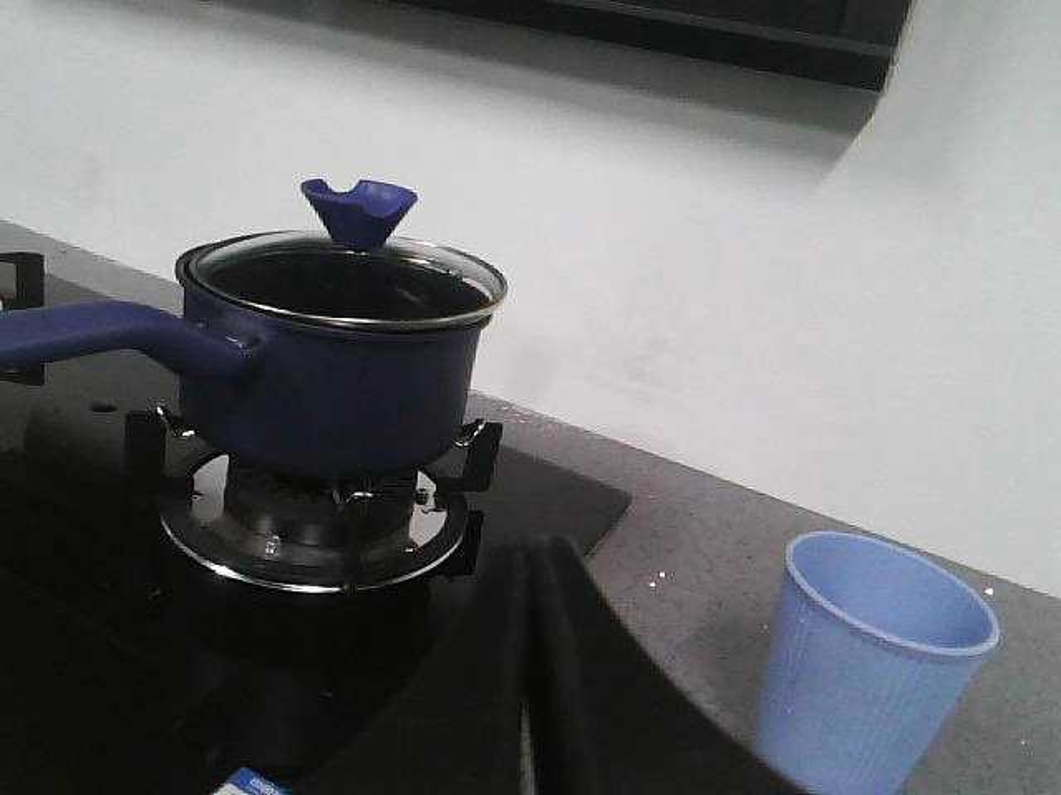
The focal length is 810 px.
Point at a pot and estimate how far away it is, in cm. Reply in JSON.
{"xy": [319, 348], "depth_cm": 37.8}
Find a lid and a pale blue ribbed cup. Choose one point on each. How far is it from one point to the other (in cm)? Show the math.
Lid: pixel (433, 290), depth ≈ 45.1 cm
Pale blue ribbed cup: pixel (882, 636), depth ≈ 29.5 cm
Offset across the image ≈ 23.1 cm
Depth offset = 45.1 - 29.5 = 15.6 cm
Straight-line distance = √(offset across the image² + depth offset²) = √(23.1² + 15.6²) = 27.9 cm
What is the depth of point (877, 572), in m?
0.364
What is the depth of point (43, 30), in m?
0.858
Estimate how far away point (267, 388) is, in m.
0.384
